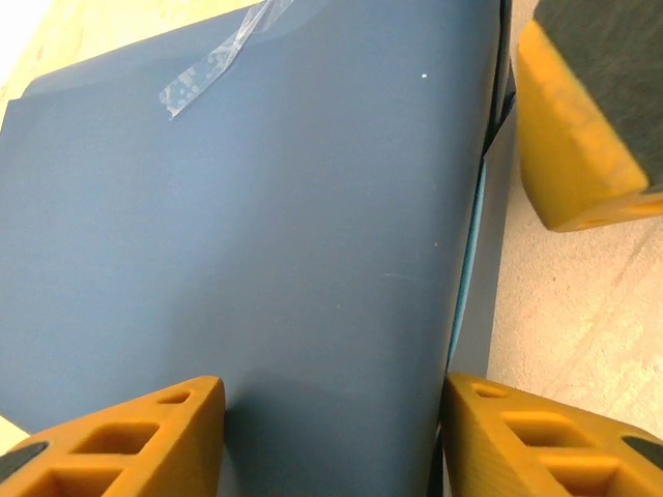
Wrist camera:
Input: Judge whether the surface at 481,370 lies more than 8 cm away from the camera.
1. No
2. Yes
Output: 2.
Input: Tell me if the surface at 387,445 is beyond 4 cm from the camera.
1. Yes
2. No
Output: 1.
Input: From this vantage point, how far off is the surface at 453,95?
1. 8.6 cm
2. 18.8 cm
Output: 1.
